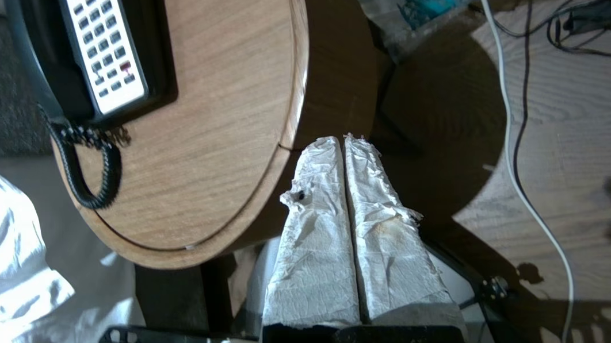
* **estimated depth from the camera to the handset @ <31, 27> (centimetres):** 36.7
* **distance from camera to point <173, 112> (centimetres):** 37.7
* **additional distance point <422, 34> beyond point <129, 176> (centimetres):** 26.5
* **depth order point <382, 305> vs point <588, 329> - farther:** point <588, 329>
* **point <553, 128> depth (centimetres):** 70.6
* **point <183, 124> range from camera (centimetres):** 37.0
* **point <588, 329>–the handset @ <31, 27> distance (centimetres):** 101.5
